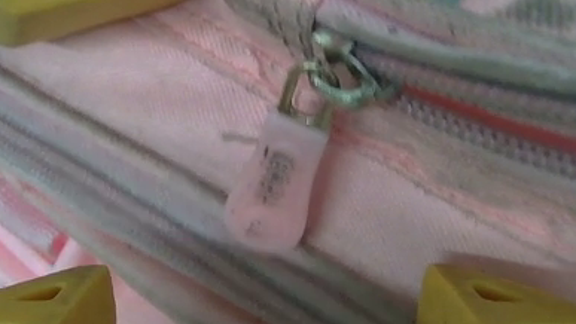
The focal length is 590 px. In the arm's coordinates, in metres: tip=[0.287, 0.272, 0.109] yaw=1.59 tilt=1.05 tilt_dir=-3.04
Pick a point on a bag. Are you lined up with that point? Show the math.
Bag: pixel (256, 257)
Going straight down, the gripper lands at: (277, 307)
Offset right in the image: about -0.003 m
Offset up in the image: about 0.008 m
Image right, in the arm's axes = (cos(yaw), sin(yaw)) = (cos(1.59), sin(1.59)) = (-0.019, 1.000)
Image up, in the arm's axes = (-sin(yaw), cos(yaw)) = (-1.000, -0.019)
Move = offset right * image right + offset up * image up = -0.003 * (-0.019, 1.000) + 0.008 * (-1.000, -0.019) = (-0.008, -0.003) m
New position = tip + move = (0.287, 0.272) + (-0.008, -0.003) = (0.279, 0.269) m
Distance to move = sqrt((-0.008)^2 + (-0.003)^2) = 0.009 m
Lined up (within 0.02 m)? 0.009 < 0.02, so yes
